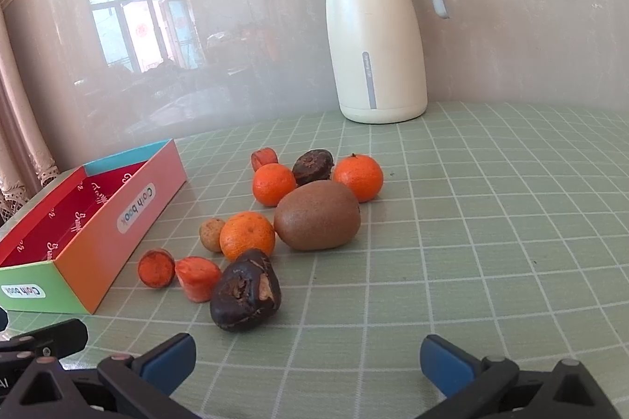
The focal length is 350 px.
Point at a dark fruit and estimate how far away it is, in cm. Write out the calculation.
Pixel: (246, 297)
Endpoints: (216, 324), (272, 268)
Apparent span = √((272 − 216)² + (324 − 268)²) = 79 px
Physical span ≈ 4.6 cm
Distance = focal length × physical span ÷ apparent span = 350 × 4.6 ÷ 79 = 20.4 cm
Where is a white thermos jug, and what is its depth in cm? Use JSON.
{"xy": [372, 22], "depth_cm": 34.6}
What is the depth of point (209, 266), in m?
0.225
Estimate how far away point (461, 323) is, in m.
0.170
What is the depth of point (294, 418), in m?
0.146
